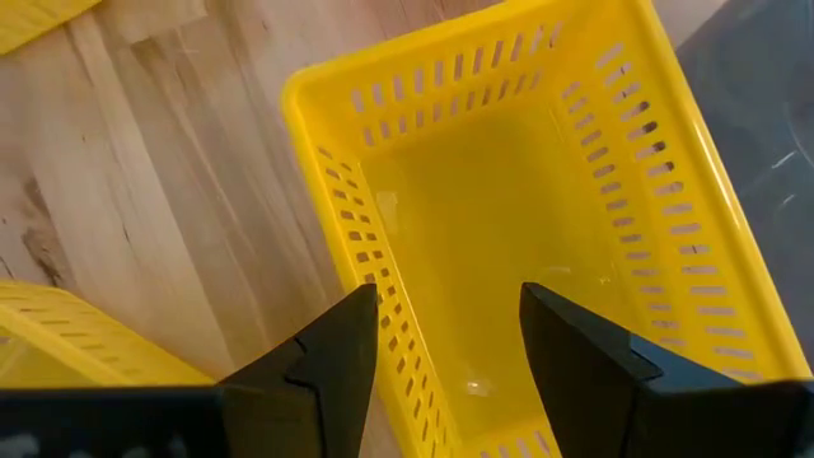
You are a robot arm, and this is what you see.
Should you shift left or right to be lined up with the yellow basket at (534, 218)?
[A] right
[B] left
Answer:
[A] right
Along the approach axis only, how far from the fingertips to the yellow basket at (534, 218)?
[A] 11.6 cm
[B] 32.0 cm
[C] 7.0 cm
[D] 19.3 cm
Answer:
[C] 7.0 cm
